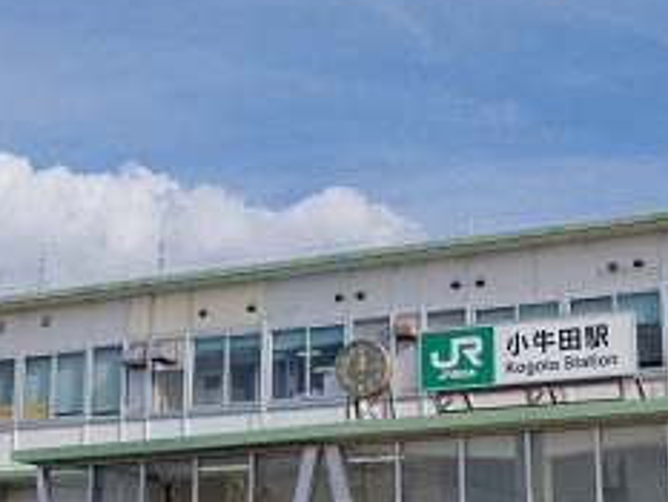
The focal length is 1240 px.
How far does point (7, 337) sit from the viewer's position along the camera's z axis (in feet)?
96.0

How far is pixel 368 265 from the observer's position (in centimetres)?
2544

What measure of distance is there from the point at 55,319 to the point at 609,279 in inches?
505

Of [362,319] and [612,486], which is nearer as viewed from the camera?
[612,486]

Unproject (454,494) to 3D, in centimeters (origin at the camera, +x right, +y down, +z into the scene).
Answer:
(201, 408, 2048)

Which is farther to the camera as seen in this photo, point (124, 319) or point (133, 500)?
point (124, 319)

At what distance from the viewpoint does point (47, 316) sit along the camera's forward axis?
2891 cm

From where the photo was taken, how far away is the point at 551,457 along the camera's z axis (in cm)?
1991

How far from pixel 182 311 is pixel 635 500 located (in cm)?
1176

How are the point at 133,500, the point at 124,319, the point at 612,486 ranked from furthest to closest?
the point at 124,319 → the point at 133,500 → the point at 612,486

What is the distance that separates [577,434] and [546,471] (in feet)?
2.63

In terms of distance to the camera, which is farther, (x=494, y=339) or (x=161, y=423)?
(x=161, y=423)

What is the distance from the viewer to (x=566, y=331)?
20828 mm

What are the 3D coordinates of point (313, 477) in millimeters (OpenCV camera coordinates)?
(-345, 3966, 21590)

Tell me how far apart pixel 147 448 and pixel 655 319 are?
9603 mm

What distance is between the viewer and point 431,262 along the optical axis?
982 inches

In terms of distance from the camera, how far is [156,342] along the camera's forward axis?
89.7 feet

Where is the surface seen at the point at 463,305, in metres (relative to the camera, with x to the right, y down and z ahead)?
(2.55, 1.08, 24.39)

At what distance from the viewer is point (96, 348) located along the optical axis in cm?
2806

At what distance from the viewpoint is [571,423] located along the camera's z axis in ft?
64.1

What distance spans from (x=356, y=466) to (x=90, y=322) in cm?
929

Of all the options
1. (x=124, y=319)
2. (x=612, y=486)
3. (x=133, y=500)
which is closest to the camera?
(x=612, y=486)

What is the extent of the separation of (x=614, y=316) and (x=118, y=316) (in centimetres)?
1200
